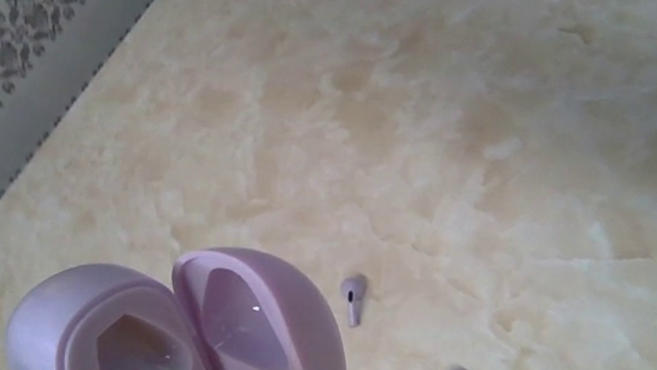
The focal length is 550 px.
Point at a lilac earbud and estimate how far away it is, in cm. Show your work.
Location: (354, 287)
Opposite edges: (354, 276), (354, 326)
Size in the image = 326 - 276 = 50 px
Physical size ≈ 3.4 cm
Depth = focal length × physical size / size in the image = 550 × 3.4 / 50 = 37.4 cm
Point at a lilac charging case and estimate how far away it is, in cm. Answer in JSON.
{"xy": [127, 366], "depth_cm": 7.8}
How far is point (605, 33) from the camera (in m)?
0.38
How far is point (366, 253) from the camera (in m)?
0.39
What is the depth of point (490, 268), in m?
0.34
